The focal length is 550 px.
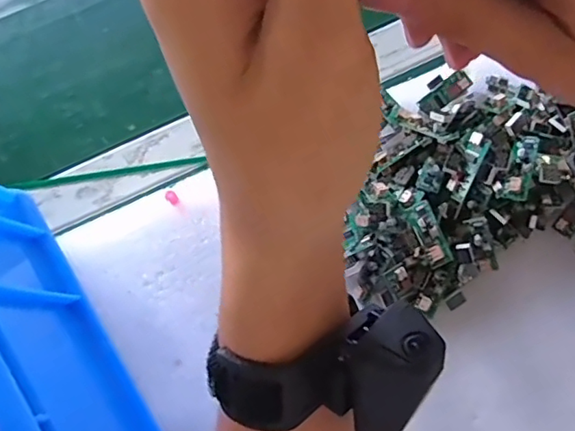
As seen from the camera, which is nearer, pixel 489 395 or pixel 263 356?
pixel 263 356

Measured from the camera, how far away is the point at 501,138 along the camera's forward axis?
312mm

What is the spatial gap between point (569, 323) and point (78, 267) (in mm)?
319

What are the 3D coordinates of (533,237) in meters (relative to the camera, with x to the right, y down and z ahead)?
(0.159, 0.014, 0.331)

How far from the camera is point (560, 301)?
324 mm

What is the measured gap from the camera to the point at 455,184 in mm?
318

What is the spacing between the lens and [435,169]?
1.052 ft

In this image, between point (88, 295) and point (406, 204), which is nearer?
point (406, 204)

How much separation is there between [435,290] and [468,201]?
0.059 m

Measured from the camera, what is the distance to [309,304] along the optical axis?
0.196 metres

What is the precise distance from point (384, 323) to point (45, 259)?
260 millimetres

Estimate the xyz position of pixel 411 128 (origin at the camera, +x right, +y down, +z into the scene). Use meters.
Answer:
(0.079, -0.055, 0.338)

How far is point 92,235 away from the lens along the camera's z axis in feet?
1.280

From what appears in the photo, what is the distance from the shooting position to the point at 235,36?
0.435ft

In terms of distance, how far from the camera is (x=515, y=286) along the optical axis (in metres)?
0.329

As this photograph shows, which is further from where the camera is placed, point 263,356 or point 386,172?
point 386,172

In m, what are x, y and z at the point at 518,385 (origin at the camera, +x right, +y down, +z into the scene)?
(0.144, 0.106, 0.320)

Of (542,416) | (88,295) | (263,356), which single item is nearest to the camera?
(263,356)

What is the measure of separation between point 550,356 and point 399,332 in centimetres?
18.0

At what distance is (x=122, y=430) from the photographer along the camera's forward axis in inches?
13.13

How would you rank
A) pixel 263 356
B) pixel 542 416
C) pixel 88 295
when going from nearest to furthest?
pixel 263 356 < pixel 542 416 < pixel 88 295

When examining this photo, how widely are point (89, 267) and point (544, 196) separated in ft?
0.969
